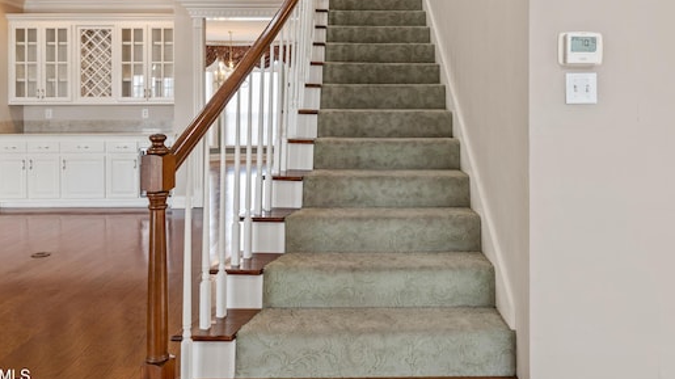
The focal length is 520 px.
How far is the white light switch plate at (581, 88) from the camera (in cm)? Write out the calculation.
Edges: (581, 72), (581, 104)
Real span ~ 12.2 cm
Span in pixels = 104 - 72 = 32 px
Distance = focal length * real span / span in pixels = 520 * 12.2 / 32 = 198.2 cm
